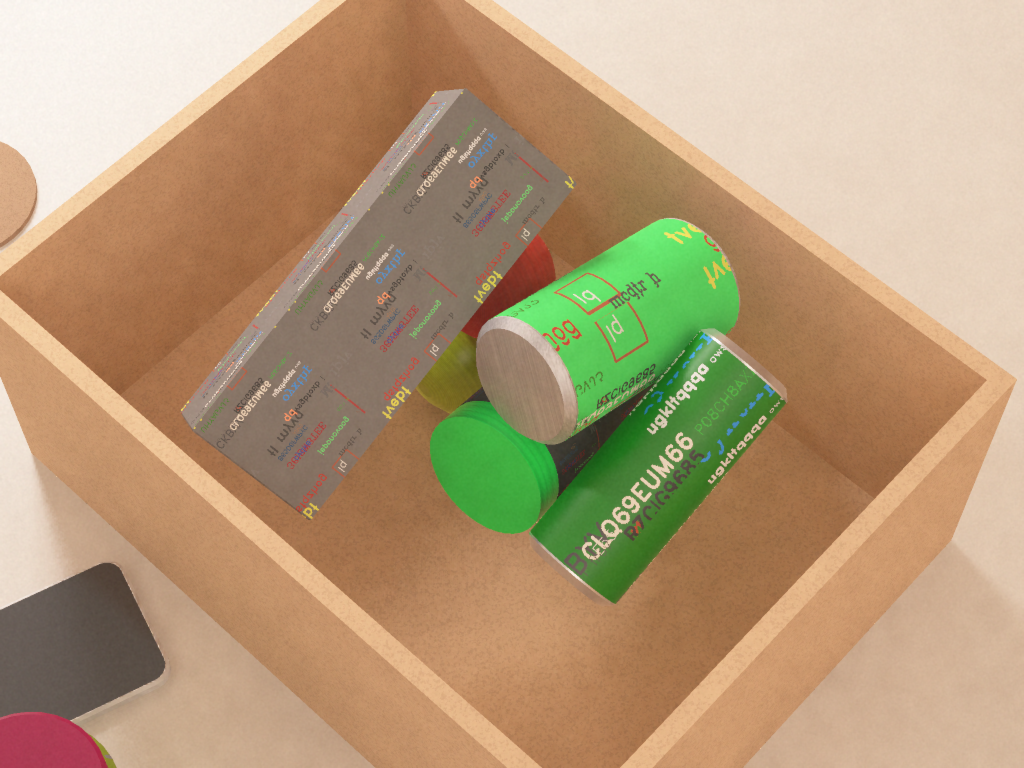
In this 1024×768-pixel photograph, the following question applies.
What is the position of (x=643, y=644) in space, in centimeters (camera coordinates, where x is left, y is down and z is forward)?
(-6.8, 13.5, 110.1)

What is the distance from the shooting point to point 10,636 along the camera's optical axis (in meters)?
1.10

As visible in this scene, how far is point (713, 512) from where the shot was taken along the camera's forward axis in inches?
44.88

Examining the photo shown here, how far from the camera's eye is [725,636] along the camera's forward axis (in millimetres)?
1104

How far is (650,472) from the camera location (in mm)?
978

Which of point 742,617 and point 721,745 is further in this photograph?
point 742,617

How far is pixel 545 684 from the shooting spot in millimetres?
1090

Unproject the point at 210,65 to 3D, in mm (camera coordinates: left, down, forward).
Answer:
(184, -194, 1296)

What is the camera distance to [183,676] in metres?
1.09

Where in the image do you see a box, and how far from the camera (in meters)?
[377, 299], 0.992 meters

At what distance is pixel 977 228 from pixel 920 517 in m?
0.28

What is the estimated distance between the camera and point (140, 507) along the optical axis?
105.9cm

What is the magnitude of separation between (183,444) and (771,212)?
1.149 feet

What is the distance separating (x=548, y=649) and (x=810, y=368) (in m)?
0.20

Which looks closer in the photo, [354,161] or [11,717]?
[11,717]

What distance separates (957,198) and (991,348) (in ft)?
0.34

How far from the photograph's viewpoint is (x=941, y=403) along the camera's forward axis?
3.381 ft

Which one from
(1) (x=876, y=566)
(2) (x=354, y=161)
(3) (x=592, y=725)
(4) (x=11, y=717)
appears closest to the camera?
(4) (x=11, y=717)
